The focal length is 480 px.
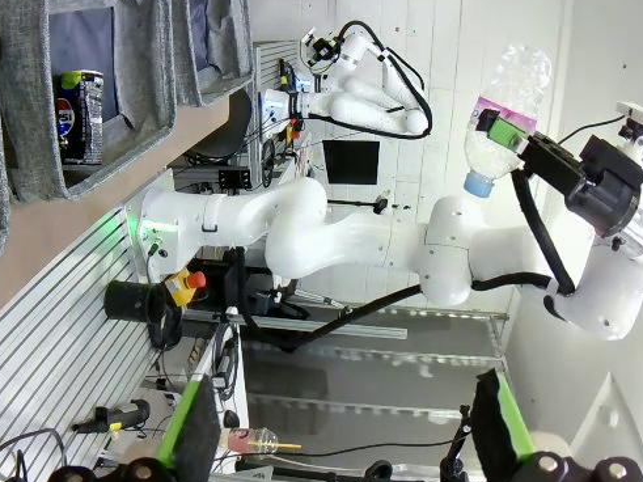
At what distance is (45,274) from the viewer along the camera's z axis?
2.216 ft

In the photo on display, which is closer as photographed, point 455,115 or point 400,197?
point 455,115

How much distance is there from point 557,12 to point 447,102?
1.137m

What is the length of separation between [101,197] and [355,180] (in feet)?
7.981

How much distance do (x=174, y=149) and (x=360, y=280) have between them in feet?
10.933

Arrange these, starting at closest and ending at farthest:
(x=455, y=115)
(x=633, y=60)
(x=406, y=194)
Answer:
(x=633, y=60) → (x=455, y=115) → (x=406, y=194)

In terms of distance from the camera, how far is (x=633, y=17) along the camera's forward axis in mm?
2048

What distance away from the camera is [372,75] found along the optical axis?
215.7cm

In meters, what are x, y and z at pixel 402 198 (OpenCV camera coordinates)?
(0.649, -0.343, 3.749)

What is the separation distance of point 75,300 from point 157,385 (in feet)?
1.412

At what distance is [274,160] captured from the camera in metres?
2.296

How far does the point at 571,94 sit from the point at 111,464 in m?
3.394

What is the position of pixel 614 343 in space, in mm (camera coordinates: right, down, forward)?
(1554, 526, 2136)

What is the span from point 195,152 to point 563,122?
2.742 m

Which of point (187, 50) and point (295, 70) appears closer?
point (187, 50)

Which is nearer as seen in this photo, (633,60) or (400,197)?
(633,60)

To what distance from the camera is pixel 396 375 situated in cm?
361.4

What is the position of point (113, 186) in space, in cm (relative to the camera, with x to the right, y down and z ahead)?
(-29.4, -7.9, 62.5)

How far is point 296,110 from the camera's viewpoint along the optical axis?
2251 millimetres

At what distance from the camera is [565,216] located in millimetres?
3010

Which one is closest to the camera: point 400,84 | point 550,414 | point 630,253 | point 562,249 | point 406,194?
point 630,253

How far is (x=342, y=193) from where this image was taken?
3535 millimetres

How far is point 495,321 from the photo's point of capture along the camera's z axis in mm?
4034
